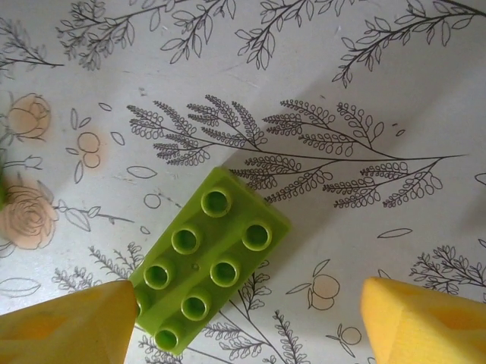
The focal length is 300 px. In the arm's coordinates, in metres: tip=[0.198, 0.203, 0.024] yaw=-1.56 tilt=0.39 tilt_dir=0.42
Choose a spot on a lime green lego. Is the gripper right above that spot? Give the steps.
Lime green lego: at (225, 231)
Going straight down, the gripper lands at: (254, 277)
Offset right in the image: about -0.007 m
Offset up in the image: about 0.019 m
Image right, in the arm's axes = (cos(yaw), sin(yaw)) = (cos(-1.56), sin(-1.56)) = (0.011, -1.000)
Image up, in the arm's axes = (-sin(yaw), cos(yaw)) = (1.000, 0.011)
Move = offset right * image right + offset up * image up = -0.007 * (0.011, -1.000) + 0.019 * (1.000, 0.011) = (0.019, 0.007) m
New position = tip + move = (0.198, 0.203) + (0.019, 0.007) = (0.217, 0.210) m
Length of the move = sqrt(0.019^2 + 0.007^2) = 0.02025 m
Lined up (within 0.02 m)? 0.02025 >= 0.02, so no
